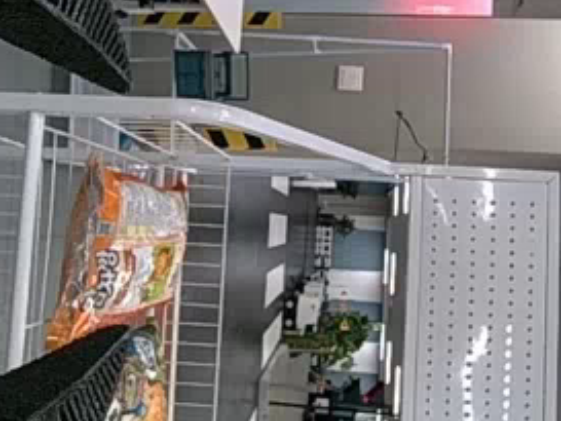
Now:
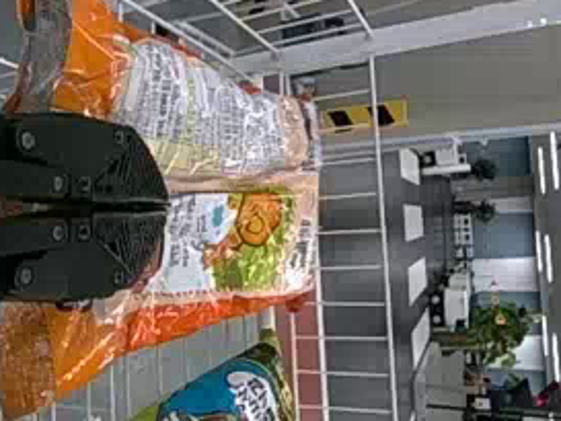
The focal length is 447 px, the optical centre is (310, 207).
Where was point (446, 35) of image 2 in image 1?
[269, 168]
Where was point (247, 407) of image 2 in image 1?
[142, 353]
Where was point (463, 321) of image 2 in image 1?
[312, 326]
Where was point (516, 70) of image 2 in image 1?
[366, 124]
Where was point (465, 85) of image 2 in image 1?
[326, 128]
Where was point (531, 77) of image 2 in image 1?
[376, 131]
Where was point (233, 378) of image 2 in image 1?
[135, 339]
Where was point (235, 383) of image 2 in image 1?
[136, 341]
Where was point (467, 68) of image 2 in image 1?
[329, 115]
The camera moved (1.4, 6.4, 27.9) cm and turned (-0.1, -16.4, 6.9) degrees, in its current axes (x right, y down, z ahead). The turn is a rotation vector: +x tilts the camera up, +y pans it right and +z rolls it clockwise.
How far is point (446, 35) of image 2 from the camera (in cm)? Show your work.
Same point in image 1: (269, 168)
Lens distortion: small
Corrected for the turn = (269, 168) rotated by (0.1, 16.4, -6.9) degrees = (393, 164)
Disparity in y = 164 - 35 = 129 px
Pixels from centre = 164 - 207 = -43 px
Depth = (focal length · move down - pixels from centre · move ahead) / disparity = (447 · 6.4 - (-43) · 27.9) / 129 = (2860.8 - (-1199.7)) / 129 = 4060.5 / 129 = 31.5 cm
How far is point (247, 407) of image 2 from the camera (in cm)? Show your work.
Same point in image 1: (142, 353)
Lens distortion: small
Corrected for the turn = (142, 353) rotated by (0.1, 16.4, -6.9) degrees = (294, 355)
Disparity in y = 355 - 407 = -52 px
Pixels from centre = 355 - 207 = 148 px
Depth = (focal length · move down - pixels from centre · move ahead) / disparity = (447 · 6.4 - 148 · 27.9) / (-52) = (2860.8 - 4129.2) / (-52) = -1268.4 / (-52) = 24.4 cm
